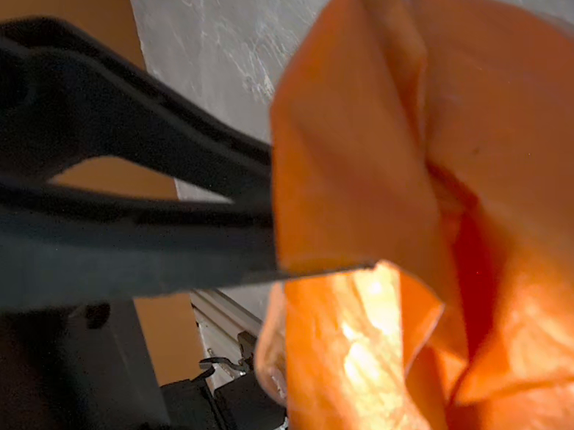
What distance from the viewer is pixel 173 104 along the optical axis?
10.1 centimetres

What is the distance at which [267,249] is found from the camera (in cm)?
7.1

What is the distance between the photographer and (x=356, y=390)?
0.319 feet

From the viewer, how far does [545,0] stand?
0.176m

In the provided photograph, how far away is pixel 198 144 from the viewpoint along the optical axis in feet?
0.313

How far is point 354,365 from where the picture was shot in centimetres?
9.6

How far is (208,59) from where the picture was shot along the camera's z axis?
0.511 m

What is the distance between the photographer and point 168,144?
10.2cm

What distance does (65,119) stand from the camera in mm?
107
